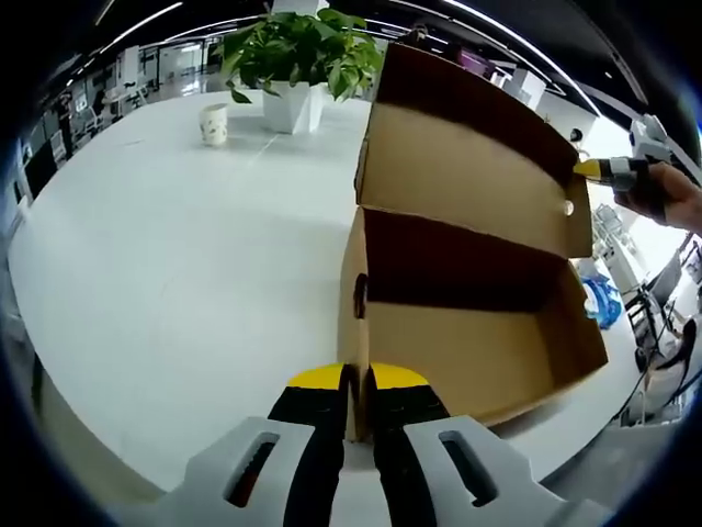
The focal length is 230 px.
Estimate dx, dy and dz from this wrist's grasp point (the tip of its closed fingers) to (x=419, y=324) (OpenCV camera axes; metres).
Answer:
(0.057, 0.006, 0.075)

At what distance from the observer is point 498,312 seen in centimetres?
21.7

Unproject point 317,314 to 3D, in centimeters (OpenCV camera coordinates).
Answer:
(-3.8, 4.8, 20.5)

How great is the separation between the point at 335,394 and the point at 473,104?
0.267m

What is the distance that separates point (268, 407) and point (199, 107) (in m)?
0.988

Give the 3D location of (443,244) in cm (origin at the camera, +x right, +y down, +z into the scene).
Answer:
(6.9, -1.4, 18.2)

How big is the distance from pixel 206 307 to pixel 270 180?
217mm

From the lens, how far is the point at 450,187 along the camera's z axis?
0.188m

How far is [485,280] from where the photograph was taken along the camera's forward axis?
8.53 inches

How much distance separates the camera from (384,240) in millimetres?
181

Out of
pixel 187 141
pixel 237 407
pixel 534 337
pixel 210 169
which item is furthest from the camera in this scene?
pixel 187 141

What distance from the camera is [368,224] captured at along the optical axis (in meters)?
0.170

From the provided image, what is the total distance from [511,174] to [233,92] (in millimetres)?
573

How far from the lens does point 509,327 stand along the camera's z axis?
20.7 cm

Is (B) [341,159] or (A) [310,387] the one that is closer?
(A) [310,387]

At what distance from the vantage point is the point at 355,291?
0.419ft

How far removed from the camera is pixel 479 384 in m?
0.165

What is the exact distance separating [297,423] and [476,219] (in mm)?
202

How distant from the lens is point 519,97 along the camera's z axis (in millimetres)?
2334

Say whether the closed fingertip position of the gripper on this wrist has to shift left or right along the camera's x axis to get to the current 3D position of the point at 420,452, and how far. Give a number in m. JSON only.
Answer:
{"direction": "right", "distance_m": 0.019}

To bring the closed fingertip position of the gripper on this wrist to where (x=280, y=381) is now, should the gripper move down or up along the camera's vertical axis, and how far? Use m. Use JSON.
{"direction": "down", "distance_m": 0.045}

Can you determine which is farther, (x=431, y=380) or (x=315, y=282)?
(x=315, y=282)

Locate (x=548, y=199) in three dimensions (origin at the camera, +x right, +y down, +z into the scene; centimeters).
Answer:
(24.0, -7.9, 21.2)

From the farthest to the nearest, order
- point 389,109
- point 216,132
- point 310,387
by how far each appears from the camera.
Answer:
1. point 216,132
2. point 389,109
3. point 310,387

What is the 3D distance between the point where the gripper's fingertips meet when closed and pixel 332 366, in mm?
21

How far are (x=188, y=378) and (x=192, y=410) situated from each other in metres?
0.028

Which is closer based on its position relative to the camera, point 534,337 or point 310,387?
point 310,387
